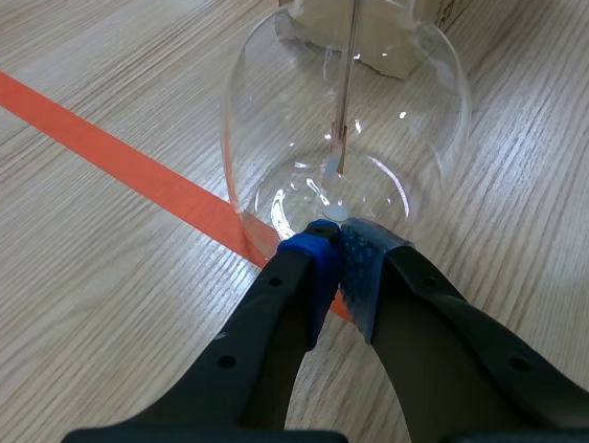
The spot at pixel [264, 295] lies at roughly 8.7 cm from the camera.
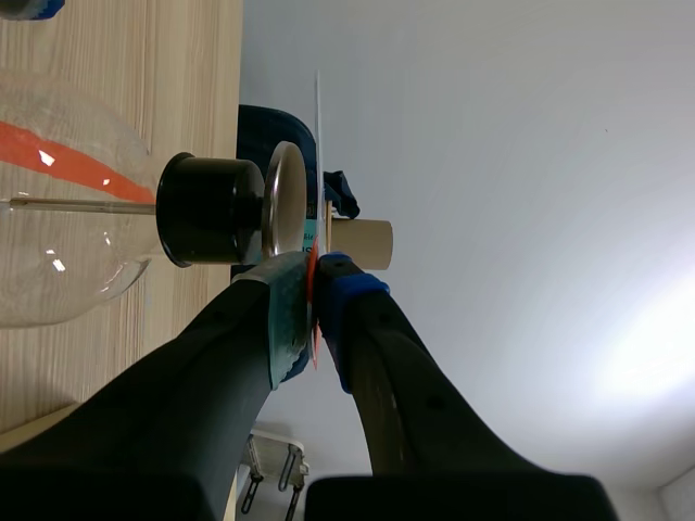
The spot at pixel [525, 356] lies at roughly 148.6 cm from the camera.
